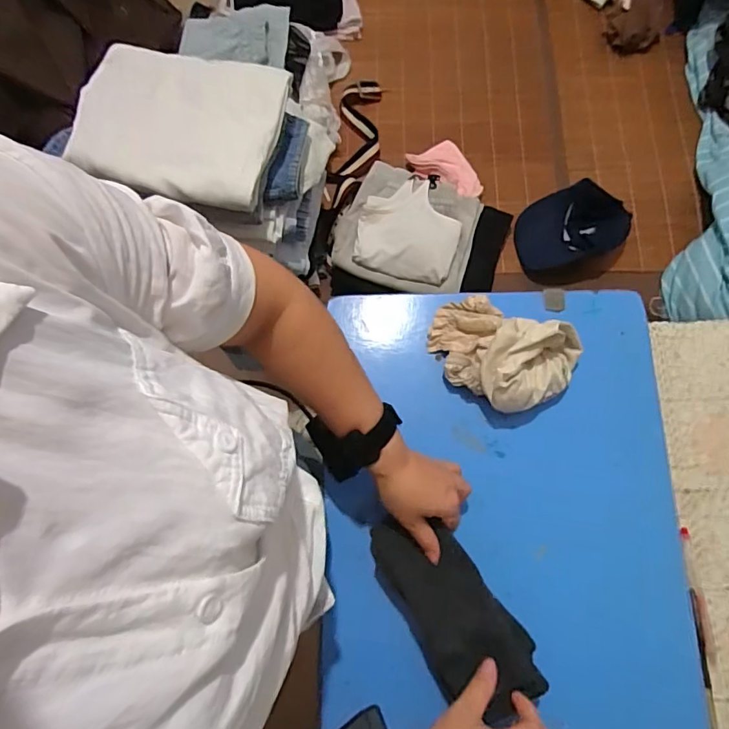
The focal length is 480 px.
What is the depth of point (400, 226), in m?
0.905
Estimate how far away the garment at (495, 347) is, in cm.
54.5
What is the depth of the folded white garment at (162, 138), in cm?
68.6
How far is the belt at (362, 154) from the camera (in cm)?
104.9
